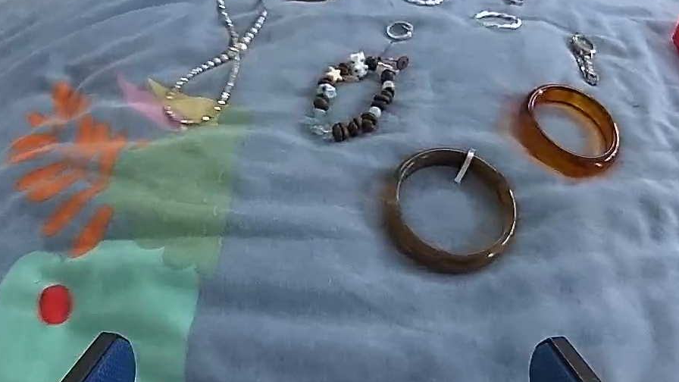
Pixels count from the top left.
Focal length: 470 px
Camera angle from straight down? 37°
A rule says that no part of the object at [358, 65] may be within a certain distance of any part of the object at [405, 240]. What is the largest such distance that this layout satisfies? 4.6 centimetres
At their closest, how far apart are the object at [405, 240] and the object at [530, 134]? 6.0 centimetres
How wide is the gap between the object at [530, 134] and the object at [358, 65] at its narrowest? 8.2 centimetres
